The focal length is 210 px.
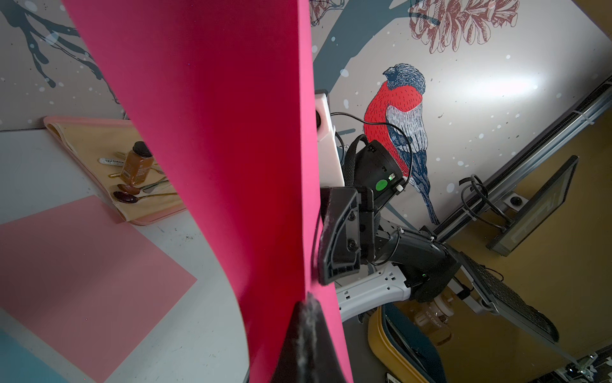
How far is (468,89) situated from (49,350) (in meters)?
0.939

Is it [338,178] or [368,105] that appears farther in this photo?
[368,105]

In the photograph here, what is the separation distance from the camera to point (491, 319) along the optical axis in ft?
2.400

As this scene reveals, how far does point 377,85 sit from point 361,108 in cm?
6.7

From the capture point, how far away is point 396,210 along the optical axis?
0.692 meters

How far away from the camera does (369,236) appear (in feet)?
0.631

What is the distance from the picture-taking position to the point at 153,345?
37.1 cm

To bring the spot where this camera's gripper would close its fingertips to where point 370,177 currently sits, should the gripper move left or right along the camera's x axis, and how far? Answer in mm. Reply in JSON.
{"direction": "right", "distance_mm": 80}

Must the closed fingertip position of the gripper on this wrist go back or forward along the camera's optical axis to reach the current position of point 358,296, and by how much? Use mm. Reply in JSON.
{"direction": "forward", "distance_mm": 335}

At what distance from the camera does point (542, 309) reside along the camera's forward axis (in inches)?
27.77

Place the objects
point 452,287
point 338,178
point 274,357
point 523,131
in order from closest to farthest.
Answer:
point 274,357, point 338,178, point 523,131, point 452,287

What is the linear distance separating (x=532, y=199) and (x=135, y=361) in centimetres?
77.6

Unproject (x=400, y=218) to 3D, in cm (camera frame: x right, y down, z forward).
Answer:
(31.0, 9.4, 69.6)

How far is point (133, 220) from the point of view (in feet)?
1.624

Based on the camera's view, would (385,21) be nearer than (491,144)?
Yes

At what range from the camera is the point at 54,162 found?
0.486 meters

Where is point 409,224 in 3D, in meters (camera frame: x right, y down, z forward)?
(0.341, 0.114, 0.696)

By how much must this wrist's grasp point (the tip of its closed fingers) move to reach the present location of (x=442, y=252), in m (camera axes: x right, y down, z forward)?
(0.252, 0.062, 0.299)

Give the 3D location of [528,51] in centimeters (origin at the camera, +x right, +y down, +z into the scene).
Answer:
(53.3, -30.1, 51.0)

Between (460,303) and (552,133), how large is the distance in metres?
0.541

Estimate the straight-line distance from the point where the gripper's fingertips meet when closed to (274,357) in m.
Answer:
0.038

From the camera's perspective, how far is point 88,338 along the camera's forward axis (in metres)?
0.330

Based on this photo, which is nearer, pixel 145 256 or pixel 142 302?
pixel 142 302

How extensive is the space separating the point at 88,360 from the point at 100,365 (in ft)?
0.059

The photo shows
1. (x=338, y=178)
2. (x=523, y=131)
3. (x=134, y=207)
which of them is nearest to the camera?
(x=338, y=178)

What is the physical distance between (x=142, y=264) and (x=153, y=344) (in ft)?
0.495

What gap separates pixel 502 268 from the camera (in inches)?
27.26
